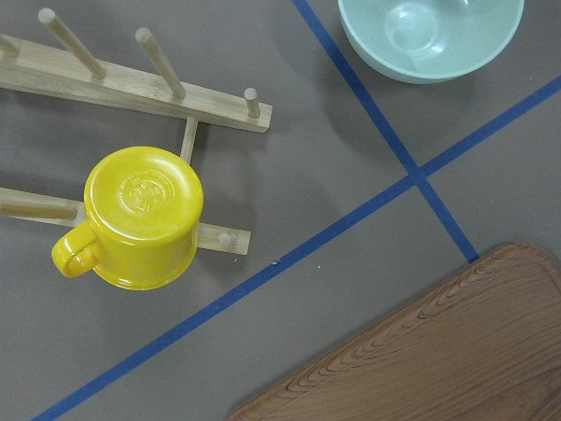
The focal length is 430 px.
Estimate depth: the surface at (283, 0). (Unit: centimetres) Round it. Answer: 37 centimetres
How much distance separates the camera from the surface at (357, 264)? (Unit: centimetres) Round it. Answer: 35 centimetres
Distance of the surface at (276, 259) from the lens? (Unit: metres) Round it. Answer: 0.35 metres
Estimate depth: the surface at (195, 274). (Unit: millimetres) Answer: 350 millimetres
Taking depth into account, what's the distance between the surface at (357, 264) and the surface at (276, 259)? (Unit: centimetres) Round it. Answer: 6 centimetres
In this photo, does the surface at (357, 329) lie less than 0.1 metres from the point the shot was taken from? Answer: no
